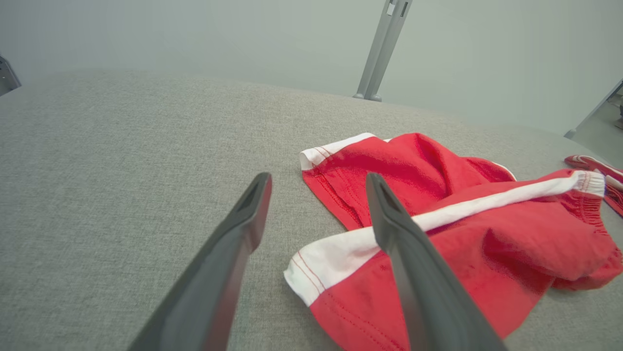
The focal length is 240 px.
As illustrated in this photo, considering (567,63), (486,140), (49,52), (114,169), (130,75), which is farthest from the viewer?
(567,63)

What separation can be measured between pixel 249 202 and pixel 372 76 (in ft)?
2.294

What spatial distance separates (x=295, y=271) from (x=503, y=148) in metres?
0.374

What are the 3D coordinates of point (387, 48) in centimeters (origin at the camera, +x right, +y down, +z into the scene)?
(20.9, -33.1, 64.9)

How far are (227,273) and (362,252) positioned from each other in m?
0.105

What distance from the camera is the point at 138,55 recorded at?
0.579 m

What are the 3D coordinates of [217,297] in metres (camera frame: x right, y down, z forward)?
(-0.025, 0.034, 0.061)

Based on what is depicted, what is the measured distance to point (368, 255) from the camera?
15.3 cm

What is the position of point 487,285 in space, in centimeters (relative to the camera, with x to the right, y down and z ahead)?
(11.1, 7.4, 14.5)

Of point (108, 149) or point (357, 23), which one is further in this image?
point (357, 23)

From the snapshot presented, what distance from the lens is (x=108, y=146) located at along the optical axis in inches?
8.13

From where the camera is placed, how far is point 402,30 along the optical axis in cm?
62.5

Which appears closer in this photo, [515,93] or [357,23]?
[357,23]

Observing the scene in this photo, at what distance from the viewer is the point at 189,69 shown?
2.030 feet

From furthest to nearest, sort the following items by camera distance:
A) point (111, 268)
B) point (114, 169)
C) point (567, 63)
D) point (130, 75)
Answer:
point (567, 63)
point (130, 75)
point (114, 169)
point (111, 268)

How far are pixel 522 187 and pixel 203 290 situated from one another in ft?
0.737

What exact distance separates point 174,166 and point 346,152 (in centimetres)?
15.0

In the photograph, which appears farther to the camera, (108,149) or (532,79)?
(532,79)

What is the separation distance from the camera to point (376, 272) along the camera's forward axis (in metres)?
0.142

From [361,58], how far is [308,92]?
0.361m

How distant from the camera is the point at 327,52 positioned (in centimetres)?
63.6

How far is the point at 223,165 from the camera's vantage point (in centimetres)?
21.3

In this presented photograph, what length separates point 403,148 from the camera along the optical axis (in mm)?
230
